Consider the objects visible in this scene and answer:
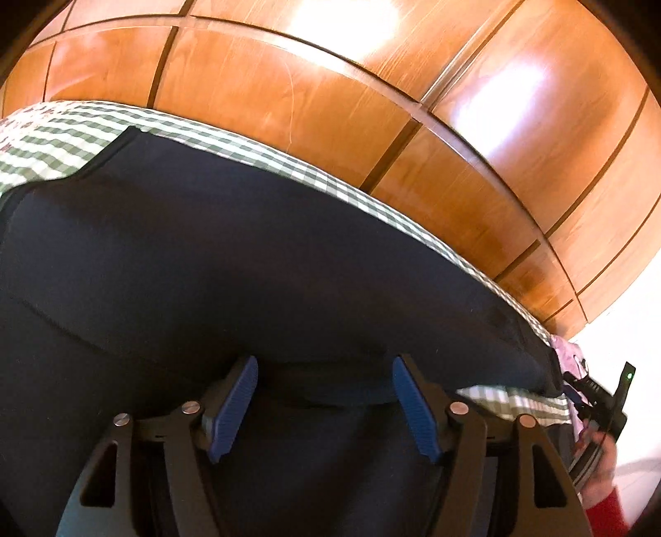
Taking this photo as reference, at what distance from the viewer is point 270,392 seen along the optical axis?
0.117 m

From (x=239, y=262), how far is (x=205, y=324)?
40 millimetres

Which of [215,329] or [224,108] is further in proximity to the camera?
[224,108]

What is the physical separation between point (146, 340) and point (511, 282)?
0.651m

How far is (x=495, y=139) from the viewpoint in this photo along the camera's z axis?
0.889ft

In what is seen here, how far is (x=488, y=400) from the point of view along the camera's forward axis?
0.622 ft

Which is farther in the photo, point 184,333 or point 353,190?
point 353,190

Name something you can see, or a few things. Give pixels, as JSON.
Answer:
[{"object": "green-and-white checked bedcover", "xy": [54, 141]}, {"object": "red sleeve", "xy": [605, 496]}]

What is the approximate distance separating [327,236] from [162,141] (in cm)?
18.8

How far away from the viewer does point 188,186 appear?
6.14 inches

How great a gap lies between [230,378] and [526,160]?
48.0 centimetres

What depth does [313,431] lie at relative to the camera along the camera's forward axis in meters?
0.114

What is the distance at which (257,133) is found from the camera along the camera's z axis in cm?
30.3

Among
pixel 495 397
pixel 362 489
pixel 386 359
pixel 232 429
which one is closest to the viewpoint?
pixel 232 429

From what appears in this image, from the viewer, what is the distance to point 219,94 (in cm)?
25.4

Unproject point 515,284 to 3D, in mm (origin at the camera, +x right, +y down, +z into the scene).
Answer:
(457, -5, 487)

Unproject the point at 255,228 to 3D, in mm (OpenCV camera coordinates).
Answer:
(-46, -38, 159)

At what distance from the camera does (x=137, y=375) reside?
0.274 ft
